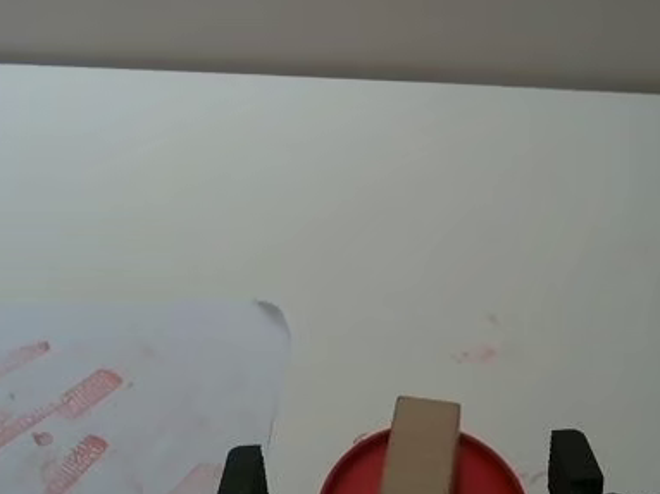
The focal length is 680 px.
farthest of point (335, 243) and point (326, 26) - point (326, 26)
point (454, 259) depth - 28.2 cm
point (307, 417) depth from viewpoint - 23.9 cm
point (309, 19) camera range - 37.7 cm
